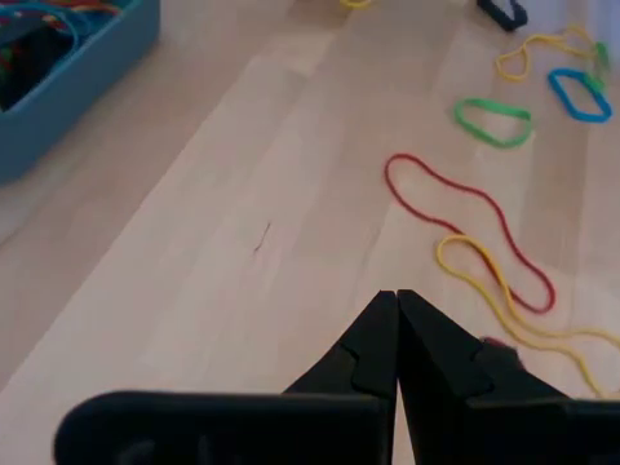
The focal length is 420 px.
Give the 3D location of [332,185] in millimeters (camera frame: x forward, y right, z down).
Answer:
(289, 16, -32)

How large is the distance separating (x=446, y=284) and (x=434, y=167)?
0.309ft

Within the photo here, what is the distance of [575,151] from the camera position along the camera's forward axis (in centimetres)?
34.1

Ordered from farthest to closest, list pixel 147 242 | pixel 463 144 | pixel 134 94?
pixel 463 144
pixel 134 94
pixel 147 242

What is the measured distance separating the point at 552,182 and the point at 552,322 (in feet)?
0.392

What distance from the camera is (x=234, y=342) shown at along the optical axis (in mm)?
232

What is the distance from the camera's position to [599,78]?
39.2cm

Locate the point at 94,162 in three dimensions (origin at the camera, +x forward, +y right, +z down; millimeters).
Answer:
(271, -133, -44)

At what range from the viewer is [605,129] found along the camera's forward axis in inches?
14.17

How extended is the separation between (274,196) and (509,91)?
243 millimetres

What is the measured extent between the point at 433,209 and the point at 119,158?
21.1cm

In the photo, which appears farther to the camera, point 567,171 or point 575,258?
point 567,171

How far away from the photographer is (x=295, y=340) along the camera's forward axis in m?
0.237

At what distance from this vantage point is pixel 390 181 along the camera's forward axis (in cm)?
29.7

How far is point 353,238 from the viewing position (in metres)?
0.272

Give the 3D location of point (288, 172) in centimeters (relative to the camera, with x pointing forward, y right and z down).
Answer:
(28.8, -1.4, -4.1)

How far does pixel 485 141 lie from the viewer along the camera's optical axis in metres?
0.329

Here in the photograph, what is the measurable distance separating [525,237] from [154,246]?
250mm

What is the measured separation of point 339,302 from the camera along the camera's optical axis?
25.0 centimetres

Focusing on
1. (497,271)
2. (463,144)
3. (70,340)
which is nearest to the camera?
(70,340)

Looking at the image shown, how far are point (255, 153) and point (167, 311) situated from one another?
0.120m

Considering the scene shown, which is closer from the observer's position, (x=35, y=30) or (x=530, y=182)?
(x=35, y=30)

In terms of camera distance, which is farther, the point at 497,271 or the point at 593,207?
the point at 593,207
